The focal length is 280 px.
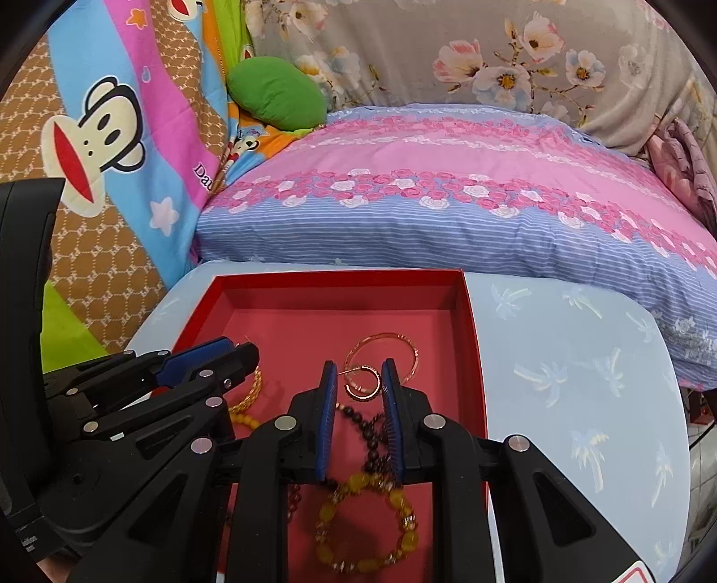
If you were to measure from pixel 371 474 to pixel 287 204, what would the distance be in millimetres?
358

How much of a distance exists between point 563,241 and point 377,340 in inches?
9.84

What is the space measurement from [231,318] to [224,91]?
2.121 feet

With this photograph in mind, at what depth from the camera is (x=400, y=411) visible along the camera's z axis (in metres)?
0.085

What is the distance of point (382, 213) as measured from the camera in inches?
12.84

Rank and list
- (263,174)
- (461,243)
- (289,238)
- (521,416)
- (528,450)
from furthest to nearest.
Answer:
(263,174)
(289,238)
(461,243)
(521,416)
(528,450)

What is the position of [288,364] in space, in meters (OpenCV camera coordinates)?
(-0.062, 0.055, 0.235)

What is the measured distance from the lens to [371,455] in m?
0.168

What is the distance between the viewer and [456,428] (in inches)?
2.85

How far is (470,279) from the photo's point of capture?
27.6cm

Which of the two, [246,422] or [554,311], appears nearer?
[246,422]

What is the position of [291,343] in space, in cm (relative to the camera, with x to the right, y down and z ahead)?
(-6.3, 3.9, 25.0)

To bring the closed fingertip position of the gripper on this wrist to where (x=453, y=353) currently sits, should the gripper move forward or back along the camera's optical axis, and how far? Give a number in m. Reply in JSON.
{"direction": "forward", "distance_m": 0.089}

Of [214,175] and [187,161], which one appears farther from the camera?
[214,175]

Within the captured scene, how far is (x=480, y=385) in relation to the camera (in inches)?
5.81

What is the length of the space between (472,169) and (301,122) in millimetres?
556

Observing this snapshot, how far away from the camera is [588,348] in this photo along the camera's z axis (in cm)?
19.2

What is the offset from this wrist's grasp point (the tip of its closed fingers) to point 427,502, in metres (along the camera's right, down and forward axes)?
(0.043, 0.093, 0.013)

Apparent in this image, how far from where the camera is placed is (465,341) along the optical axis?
0.630 ft

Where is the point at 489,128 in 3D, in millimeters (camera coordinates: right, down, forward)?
(370, -496, 618)

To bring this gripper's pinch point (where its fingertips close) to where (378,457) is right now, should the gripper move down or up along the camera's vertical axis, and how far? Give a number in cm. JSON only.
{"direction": "down", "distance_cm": 6.9}

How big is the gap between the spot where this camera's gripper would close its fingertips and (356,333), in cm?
11.9

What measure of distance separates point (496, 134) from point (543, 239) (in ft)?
1.651

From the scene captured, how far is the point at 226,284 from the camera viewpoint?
266 millimetres

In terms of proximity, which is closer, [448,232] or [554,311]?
[554,311]

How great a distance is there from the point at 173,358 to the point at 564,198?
0.498 m

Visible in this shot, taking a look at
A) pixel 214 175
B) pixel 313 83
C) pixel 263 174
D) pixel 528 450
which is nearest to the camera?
pixel 528 450
